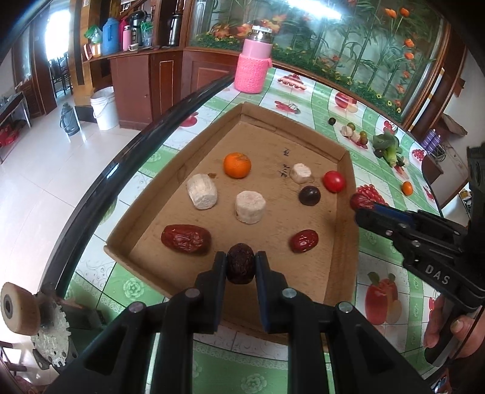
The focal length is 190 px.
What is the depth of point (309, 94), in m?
0.48
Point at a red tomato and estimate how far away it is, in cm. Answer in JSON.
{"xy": [334, 181], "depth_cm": 23.4}
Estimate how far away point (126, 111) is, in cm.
121.9
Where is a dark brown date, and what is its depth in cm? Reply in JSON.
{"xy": [241, 264], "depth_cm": 11.0}
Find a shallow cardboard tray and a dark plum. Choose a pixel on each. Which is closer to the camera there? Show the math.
Shallow cardboard tray: pixel (267, 142), depth: about 28.2 cm
Dark plum: pixel (309, 195), depth: about 20.9 cm
Depths: 20.9 < 28.2
Answer: dark plum
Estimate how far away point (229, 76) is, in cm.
46.3
